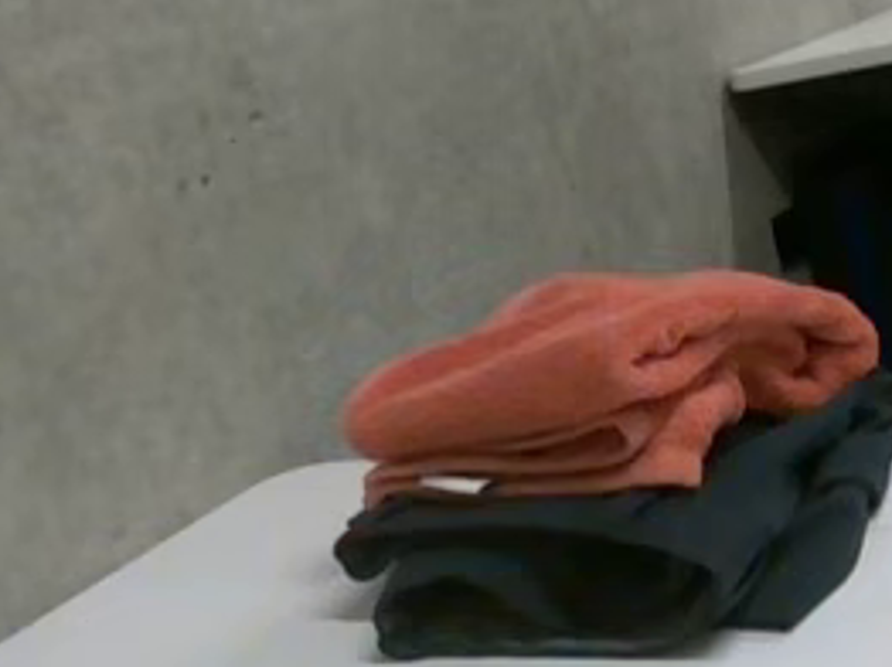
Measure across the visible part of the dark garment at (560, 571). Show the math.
Real span ≈ 23.6 cm
Opposite edges: (376, 618), (884, 489)
Span in the image = √((884 - 376)² + (618 - 489)²) = 524 px
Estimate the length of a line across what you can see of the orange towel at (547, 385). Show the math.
Real span ≈ 25.3 cm
Opposite edges: (354, 394), (867, 372)
Span in the image = √((867 - 354)² + (394 - 372)²) = 513 px
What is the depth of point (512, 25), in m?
1.30
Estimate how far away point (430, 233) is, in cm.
113.8
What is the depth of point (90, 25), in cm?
84.0
